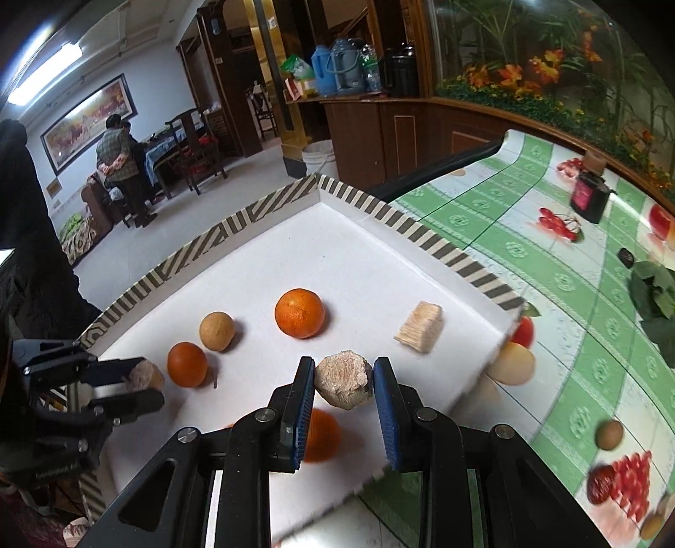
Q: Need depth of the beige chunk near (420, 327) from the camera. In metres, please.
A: 0.142 metres
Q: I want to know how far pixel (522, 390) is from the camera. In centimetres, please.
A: 12.9 centimetres
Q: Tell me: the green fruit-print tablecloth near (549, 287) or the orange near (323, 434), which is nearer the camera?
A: the orange
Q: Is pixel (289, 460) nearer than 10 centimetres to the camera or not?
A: yep
